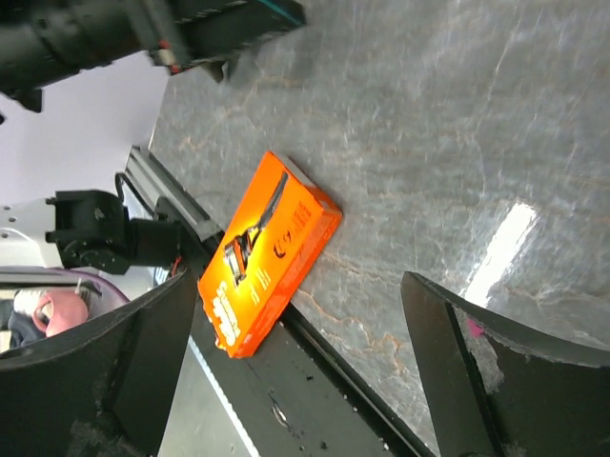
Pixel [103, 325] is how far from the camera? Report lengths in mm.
92
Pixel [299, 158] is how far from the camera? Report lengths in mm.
352
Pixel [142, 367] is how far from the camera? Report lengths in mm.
99
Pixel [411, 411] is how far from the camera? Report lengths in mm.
242
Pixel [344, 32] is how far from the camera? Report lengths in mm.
327
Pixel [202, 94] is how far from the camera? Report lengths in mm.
518
